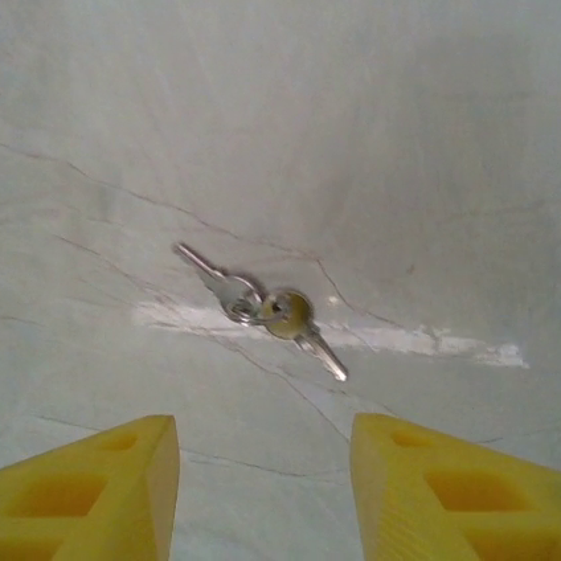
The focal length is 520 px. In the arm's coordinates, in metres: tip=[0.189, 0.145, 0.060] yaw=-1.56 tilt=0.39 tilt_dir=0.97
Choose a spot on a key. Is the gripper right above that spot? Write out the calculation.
Key: pixel (267, 310)
Going straight down, the gripper lands at: (322, 332)
Error right in the picture ≈ -0.015 m
Error up in the picture ≈ 0.005 m
Picture right, in the arm's axes = (cos(yaw), sin(yaw)) = (cos(-1.56), sin(-1.56)) = (0.011, -1.000)
Picture up, in the arm's axes = (-sin(yaw), cos(yaw)) = (1.000, 0.011)
Move = error right × picture right + error up × picture up = -0.015 × (0.011, -1.000) + 0.005 × (1.000, 0.011) = (0.005, 0.015) m
New position = tip + move = (0.189, 0.145) + (0.005, 0.015) = (0.194, 0.160) m
Distance to move = √(0.005² + 0.015²) = 0.016 m
Lined up (within 0.02 m)? 0.016 < 0.02, so yes
